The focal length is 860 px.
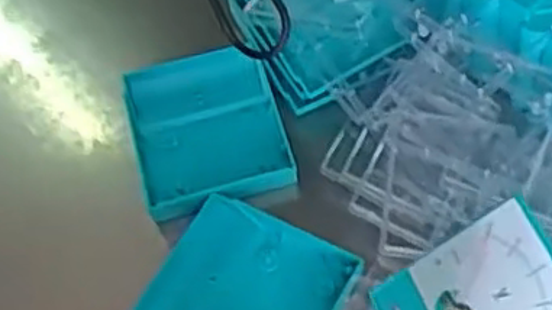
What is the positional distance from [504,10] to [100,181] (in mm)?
609

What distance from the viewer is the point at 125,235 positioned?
1.049m

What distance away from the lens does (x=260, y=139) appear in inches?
25.07

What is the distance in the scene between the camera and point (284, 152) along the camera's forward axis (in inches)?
24.61

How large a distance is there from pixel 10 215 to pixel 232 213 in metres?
0.519

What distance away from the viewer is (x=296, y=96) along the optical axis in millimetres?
625

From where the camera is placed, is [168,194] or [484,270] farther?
[168,194]

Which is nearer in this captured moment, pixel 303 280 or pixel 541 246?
pixel 541 246

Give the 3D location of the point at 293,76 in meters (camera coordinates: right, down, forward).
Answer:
(0.013, -0.057, 0.623)

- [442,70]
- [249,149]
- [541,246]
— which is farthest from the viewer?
[249,149]

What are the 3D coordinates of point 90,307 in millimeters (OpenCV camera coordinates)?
(-209, 174, 1052)

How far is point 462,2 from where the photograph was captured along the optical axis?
22.19 inches

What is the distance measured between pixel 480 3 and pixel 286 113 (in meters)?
0.176

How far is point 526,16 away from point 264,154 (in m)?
0.211

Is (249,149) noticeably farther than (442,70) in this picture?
Yes

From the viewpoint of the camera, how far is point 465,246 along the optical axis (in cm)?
51.0

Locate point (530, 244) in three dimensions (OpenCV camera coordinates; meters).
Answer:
(0.147, 0.052, 0.485)

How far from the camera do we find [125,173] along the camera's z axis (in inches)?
40.66

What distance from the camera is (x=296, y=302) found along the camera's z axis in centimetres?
57.7

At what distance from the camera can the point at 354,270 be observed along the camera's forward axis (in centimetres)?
57.0

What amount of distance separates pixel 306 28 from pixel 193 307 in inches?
7.96

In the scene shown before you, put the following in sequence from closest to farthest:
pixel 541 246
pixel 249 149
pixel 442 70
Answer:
1. pixel 541 246
2. pixel 442 70
3. pixel 249 149

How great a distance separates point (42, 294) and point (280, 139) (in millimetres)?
522
